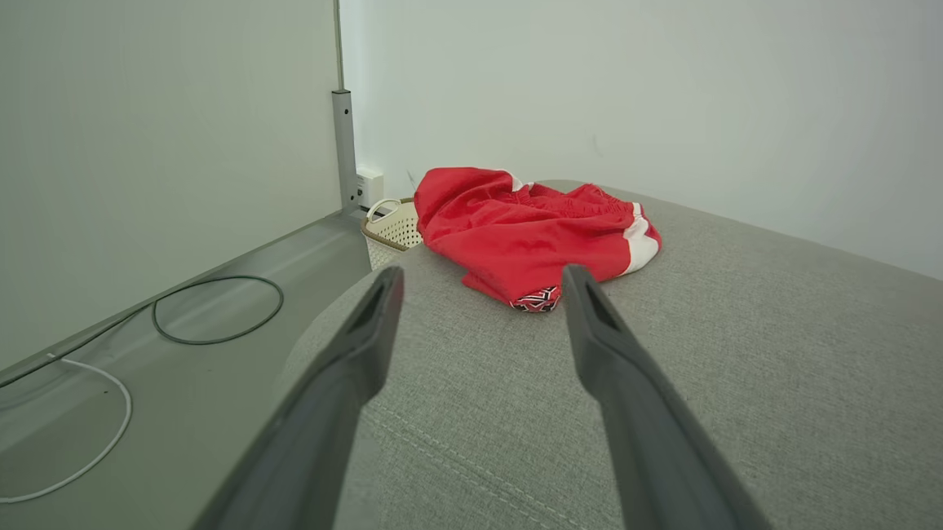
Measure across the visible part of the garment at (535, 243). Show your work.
Physical size ≈ 22.0 cm
Edges: (415, 225), (649, 261)
Apparent size = √((649 − 415)² + (261 − 225)²) = 237 px
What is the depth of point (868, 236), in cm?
54.6
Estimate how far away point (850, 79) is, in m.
0.50
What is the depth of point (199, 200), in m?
0.69
